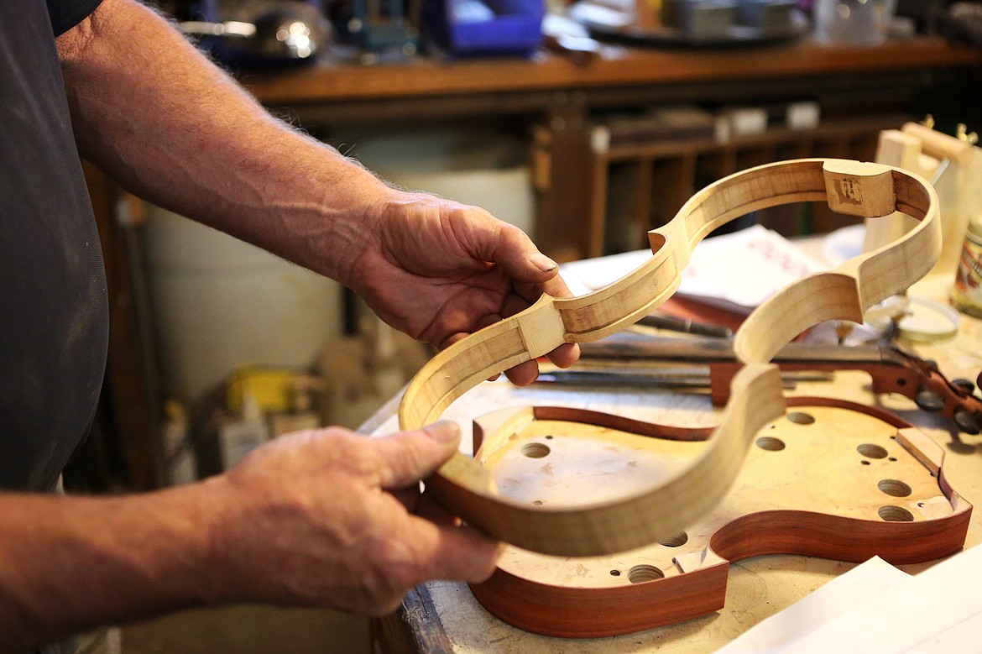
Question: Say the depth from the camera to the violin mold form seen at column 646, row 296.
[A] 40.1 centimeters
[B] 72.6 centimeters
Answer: B

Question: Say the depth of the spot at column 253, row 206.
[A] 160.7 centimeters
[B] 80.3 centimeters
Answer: B

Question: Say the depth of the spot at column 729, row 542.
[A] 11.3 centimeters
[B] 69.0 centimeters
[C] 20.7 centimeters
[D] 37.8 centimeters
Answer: B

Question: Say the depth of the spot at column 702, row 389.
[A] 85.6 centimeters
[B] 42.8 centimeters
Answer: A

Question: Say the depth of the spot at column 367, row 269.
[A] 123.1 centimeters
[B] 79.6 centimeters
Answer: B

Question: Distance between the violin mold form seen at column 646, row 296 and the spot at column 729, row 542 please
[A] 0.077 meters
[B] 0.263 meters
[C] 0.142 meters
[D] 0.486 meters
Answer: C

